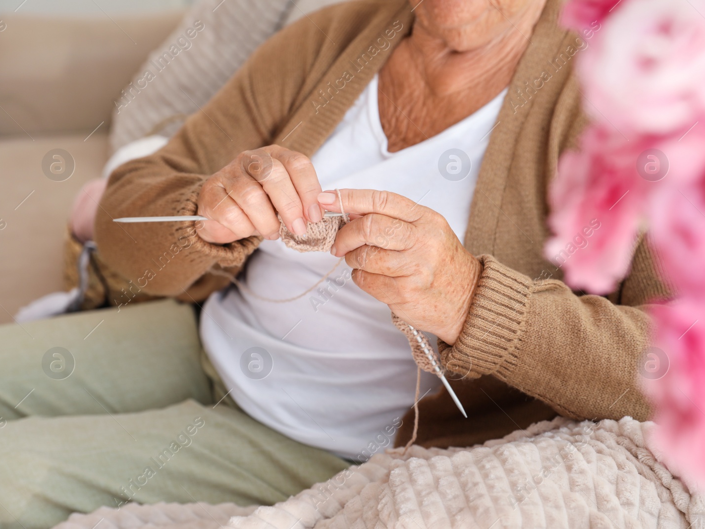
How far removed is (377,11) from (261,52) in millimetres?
218

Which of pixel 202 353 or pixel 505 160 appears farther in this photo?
pixel 202 353

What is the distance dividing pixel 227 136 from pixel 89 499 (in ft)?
1.97

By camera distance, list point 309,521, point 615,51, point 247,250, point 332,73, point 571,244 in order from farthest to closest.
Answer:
point 332,73, point 247,250, point 309,521, point 571,244, point 615,51

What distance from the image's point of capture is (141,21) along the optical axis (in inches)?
70.9

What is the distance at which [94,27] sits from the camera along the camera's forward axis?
181 cm

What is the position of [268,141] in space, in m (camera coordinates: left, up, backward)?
(0.15, 0.22, -1.02)

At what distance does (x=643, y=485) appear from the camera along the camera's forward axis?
0.55m

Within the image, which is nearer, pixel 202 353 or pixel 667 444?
pixel 667 444

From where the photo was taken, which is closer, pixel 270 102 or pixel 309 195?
pixel 309 195

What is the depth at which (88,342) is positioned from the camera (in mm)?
1008

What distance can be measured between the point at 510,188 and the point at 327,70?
38cm

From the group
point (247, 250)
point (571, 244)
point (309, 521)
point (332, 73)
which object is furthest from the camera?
point (332, 73)

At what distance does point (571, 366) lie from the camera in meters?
0.67

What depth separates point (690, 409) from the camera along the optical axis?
21 centimetres

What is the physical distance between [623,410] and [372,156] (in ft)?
1.68

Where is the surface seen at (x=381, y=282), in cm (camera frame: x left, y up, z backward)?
(-3, -2, -64)

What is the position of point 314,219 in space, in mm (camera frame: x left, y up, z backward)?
(43, 51, -656)

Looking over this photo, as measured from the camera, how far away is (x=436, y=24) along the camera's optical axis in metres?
0.83

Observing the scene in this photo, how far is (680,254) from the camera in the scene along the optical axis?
215 millimetres

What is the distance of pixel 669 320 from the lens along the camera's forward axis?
8.4 inches

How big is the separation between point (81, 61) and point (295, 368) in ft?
4.59

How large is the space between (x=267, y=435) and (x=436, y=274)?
43 cm
